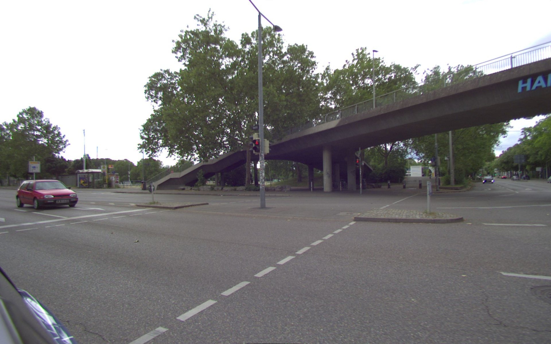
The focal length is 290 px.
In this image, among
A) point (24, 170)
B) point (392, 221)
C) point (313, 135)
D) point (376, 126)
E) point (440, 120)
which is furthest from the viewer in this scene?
point (24, 170)

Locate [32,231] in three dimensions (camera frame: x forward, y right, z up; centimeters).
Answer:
(833, -694, -171)

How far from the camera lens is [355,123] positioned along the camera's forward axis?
21887 millimetres

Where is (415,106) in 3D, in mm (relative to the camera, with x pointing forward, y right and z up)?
(18301, 9258, 4027)

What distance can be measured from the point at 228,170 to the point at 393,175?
96.1 ft

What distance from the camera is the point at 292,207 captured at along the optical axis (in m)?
13.4

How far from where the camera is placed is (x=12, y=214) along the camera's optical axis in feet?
41.6

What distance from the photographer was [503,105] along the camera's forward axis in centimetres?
1608

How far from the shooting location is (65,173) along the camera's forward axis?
50.4 meters

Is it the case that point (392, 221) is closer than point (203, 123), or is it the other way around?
point (392, 221)

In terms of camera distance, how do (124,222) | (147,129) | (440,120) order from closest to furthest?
(124,222)
(440,120)
(147,129)

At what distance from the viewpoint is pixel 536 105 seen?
1637cm

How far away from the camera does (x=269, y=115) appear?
2293 cm

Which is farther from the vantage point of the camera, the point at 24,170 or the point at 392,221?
the point at 24,170

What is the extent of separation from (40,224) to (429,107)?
20273mm

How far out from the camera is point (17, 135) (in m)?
50.2

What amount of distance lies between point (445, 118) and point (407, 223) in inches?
536

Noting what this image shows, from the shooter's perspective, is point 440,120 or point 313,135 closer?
point 440,120

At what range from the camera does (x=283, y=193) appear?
26073 millimetres

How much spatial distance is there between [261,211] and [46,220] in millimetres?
7904

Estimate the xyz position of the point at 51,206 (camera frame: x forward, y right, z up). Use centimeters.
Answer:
(1450, -1112, -174)

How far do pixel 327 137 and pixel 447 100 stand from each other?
9.78m

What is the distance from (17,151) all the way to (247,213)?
202ft
